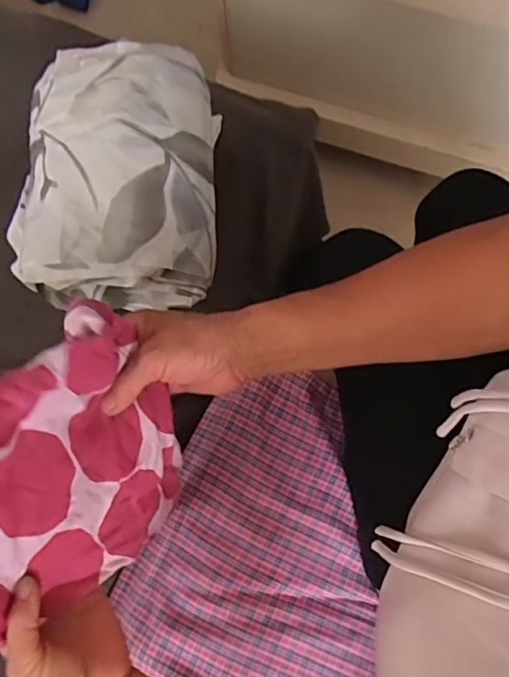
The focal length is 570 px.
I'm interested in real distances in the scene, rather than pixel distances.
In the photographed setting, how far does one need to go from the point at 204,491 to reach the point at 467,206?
1.277 feet

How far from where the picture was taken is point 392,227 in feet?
3.270

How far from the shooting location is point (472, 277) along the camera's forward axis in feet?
1.108

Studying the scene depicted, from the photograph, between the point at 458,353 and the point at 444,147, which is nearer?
the point at 458,353

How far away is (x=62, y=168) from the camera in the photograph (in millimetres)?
513

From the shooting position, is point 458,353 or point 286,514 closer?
point 458,353

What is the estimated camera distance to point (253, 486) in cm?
51.5

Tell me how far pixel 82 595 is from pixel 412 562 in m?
0.253

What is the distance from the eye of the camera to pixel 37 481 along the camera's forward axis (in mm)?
371

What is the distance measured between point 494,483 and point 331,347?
6.36 inches

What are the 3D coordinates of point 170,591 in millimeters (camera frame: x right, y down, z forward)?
(-76, 229, 496)

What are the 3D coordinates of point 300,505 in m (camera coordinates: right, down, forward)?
(0.042, 0.152, 0.505)

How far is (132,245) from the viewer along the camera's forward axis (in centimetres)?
50.1

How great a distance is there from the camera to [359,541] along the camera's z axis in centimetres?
49.7

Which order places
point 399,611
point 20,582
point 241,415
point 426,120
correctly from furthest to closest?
point 426,120
point 241,415
point 20,582
point 399,611

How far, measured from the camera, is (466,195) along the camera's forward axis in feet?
1.941

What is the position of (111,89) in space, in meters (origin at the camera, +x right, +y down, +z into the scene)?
(-0.125, -0.218, 0.535)

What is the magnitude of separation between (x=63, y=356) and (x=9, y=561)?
0.452 feet

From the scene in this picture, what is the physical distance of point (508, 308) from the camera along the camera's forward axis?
0.343m

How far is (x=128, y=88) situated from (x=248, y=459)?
1.149ft

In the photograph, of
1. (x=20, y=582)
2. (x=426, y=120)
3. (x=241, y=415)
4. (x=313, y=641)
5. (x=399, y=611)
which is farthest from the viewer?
(x=426, y=120)

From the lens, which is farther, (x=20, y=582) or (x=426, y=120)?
(x=426, y=120)

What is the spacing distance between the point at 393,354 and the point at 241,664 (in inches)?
11.50
